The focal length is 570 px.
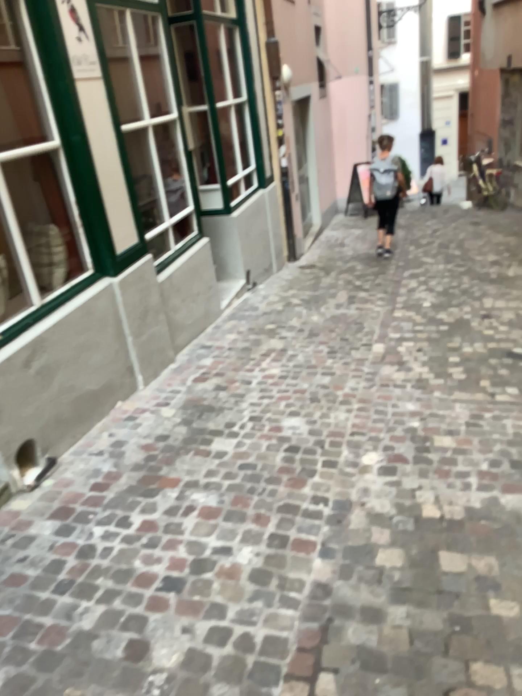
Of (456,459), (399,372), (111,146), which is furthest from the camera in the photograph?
(399,372)

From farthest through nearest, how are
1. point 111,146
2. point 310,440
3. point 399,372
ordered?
point 399,372 → point 111,146 → point 310,440

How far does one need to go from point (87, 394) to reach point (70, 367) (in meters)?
0.21

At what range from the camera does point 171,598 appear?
6.59 feet

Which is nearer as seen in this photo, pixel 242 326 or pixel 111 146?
pixel 111 146

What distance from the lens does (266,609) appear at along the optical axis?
194cm

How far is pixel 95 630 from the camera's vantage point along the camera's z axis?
1896mm

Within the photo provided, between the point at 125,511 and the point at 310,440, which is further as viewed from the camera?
the point at 310,440

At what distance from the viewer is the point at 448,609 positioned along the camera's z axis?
6.14 ft

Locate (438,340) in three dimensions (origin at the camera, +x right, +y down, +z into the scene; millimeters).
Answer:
(1327, -4, 4281)

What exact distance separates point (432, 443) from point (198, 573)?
138cm

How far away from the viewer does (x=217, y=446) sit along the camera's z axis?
302 centimetres

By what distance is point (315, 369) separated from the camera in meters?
3.92

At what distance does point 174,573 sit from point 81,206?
2.14m

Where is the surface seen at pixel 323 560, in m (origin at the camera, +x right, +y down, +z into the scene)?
(0.24, 0.82, 2.15)

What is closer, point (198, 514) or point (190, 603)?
point (190, 603)

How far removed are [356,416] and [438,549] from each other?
116cm

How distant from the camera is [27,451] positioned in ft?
8.93

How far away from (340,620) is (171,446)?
1428 millimetres

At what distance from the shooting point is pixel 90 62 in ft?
10.7

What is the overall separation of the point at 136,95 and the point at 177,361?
192 cm

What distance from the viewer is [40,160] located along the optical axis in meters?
2.93

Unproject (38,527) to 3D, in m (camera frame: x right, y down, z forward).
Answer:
(-0.94, 0.79, 2.43)
